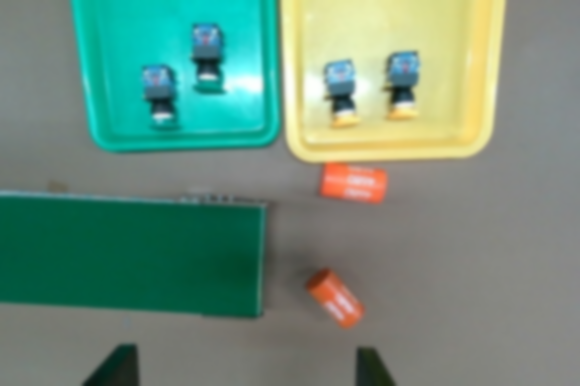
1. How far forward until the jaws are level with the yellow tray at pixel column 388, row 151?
13 in
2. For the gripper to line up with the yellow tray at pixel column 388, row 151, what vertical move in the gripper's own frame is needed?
Up 4 in
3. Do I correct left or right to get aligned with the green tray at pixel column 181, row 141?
Left
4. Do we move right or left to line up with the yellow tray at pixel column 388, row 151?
Right
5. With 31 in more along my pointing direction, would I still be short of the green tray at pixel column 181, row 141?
Nope
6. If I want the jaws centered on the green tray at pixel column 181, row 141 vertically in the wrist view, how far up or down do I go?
Up 5 in
